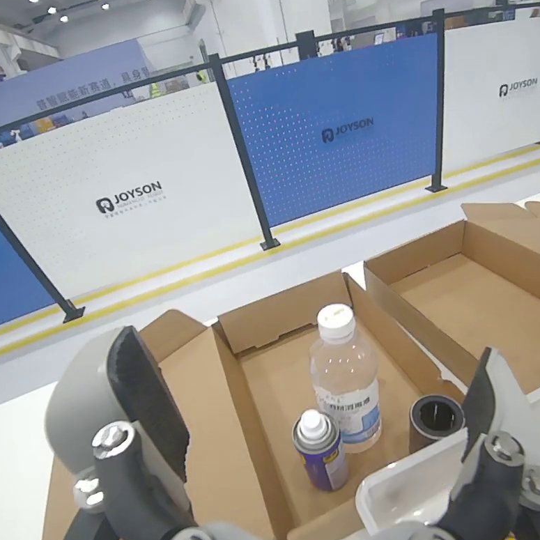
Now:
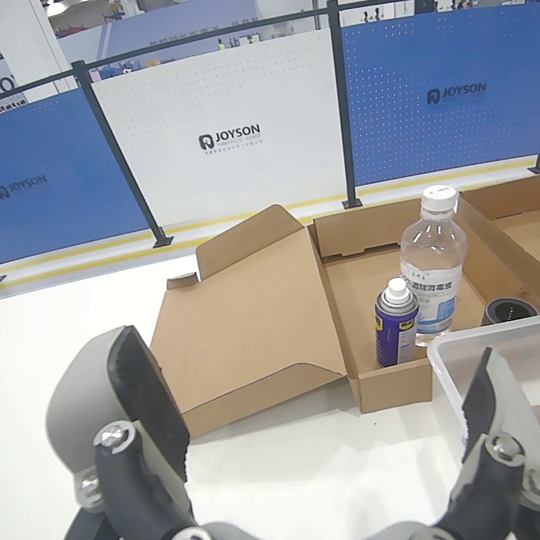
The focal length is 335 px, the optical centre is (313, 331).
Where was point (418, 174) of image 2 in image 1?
[326, 208]
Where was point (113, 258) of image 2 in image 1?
[19, 343]
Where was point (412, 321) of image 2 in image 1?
[335, 451]
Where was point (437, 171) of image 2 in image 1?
[342, 203]
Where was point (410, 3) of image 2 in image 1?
[294, 49]
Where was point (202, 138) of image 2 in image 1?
[100, 202]
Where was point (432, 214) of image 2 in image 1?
[332, 340]
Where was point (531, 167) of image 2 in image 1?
[427, 187]
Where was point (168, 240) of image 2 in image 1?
[80, 311]
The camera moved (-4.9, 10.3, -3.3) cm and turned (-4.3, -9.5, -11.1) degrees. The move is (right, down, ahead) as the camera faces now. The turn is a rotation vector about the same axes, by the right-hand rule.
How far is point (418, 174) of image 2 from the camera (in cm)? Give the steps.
Same point in image 1: (326, 208)
Lens distortion: small
With the camera's turn undone = (326, 208) rotated by (4.3, 9.5, 11.1) degrees = (411, 186)
Shift in y = 186 - 174 = 12 px
Pixels from centre = 186 - 331 = -145 px
Depth = (focal length × move down - pixels from centre × move ahead) / shift = (335 × 10.3 - (-145) × (-3.3)) / 12 = (3450.5 - 478.5) / 12 = 2972 / 12 = 247.7 cm
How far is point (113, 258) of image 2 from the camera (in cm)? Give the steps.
Same point in image 1: (19, 343)
Lens distortion: too large to triangulate
Estimated depth ≈ 243.0 cm
